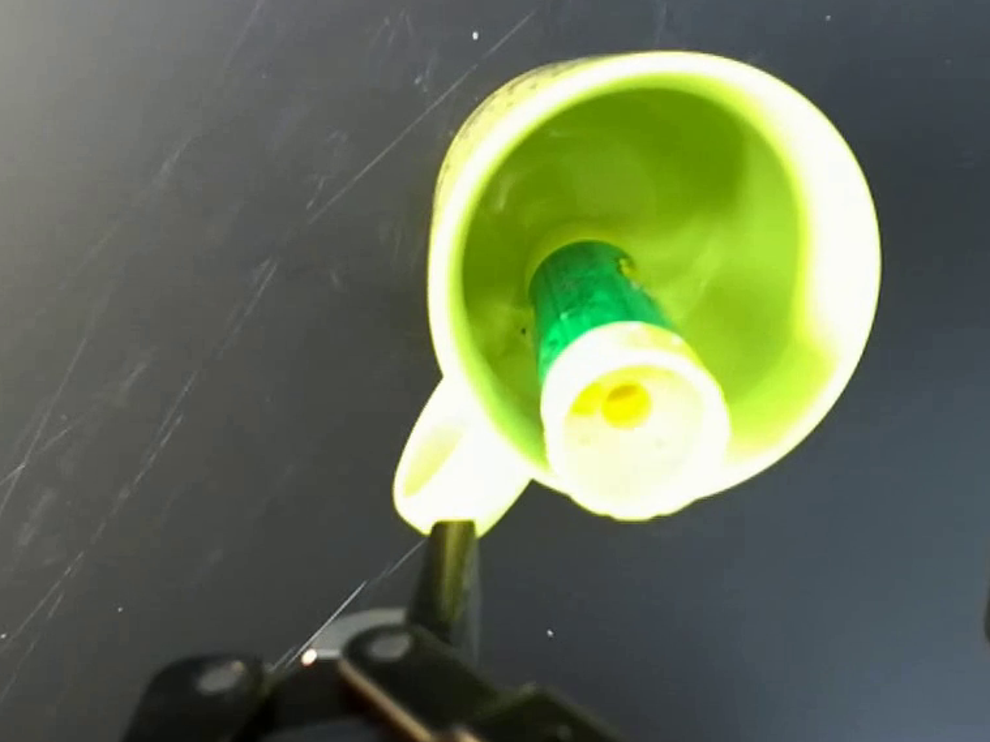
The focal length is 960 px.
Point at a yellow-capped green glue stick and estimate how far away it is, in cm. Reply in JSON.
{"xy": [635, 419], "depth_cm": 16.7}
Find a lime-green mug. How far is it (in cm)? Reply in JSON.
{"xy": [664, 154], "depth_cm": 24.9}
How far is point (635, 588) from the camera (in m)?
0.314
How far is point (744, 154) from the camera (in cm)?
22.4
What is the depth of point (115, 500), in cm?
27.9
